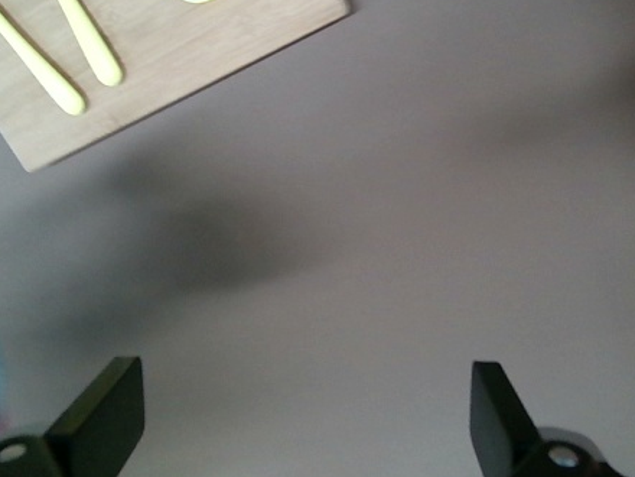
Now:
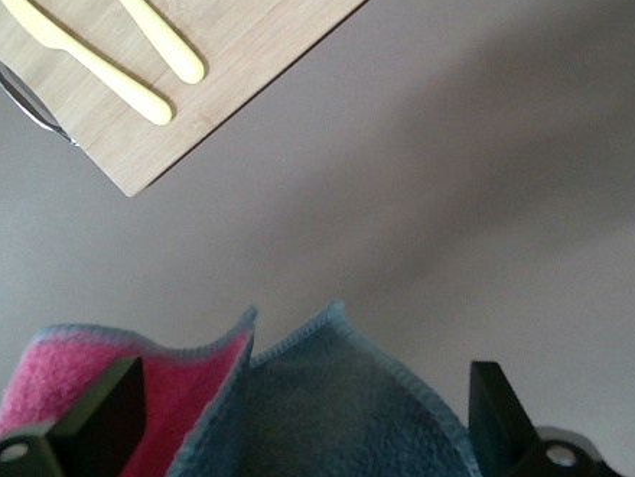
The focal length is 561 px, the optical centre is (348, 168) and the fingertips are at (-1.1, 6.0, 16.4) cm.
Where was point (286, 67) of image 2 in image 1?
[194, 91]
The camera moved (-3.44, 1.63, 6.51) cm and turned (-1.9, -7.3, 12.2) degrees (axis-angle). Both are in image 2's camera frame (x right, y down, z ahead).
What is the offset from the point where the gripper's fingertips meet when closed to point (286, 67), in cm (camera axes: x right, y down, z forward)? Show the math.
Match in image 1: (194, 91)
Lens distortion: small
Without the rotation = (194, 91) rotated by (1.9, 7.3, -12.2) degrees = (253, 101)
Parallax in y = 101 − 67 = 34 px
Pixels from centre = 101 − 168 = -67 px
Depth = (focal length × move down − pixels from centre × move ahead) ÷ parallax = (561 × 1.63 − (-67) × 6.51) ÷ 34 = (914.43 − (-436.17)) ÷ 34 = 1350.6 ÷ 34 = 39.7 cm
Right of the camera = (x − centre x) × depth ÷ focal length = (286 − 348) × 39.7 ÷ 561 = -4.4 cm
Down from the camera = (y − centre y) × depth ÷ focal length = (67 − 168) × 39.7 ÷ 561 = -7.1 cm
Offset = (right, down, depth) − fingertips = (-4.4, -7.1, 39.7) − (-1.1, 6.0, 16.4) = (-3.3, -13.1, 23.3) cm
Would the fingertips close on that exact spot? no
